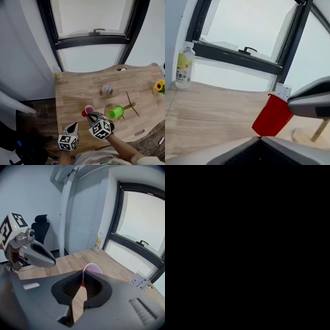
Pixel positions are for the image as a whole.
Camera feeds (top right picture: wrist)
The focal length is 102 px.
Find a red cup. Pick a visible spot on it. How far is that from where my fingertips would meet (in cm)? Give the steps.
Where the fingertips would meet: at (263, 131), depth: about 11.0 cm
Red cup: at (273, 115), depth: about 18.0 cm
Ahead = object depth - fingertip depth = 18.0 - 11.0 = 7.0 cm
Right of the fingertips: about 2.3 cm
Down from the fingertips: about 0.3 cm
Total distance = sqrt(ahead^2 + right^2 + down^2) = sqrt(7.0^2 + 2.3^2 + 0.3^2) = 7.4 cm
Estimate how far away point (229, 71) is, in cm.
86.2
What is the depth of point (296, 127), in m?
0.397
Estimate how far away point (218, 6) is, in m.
0.645
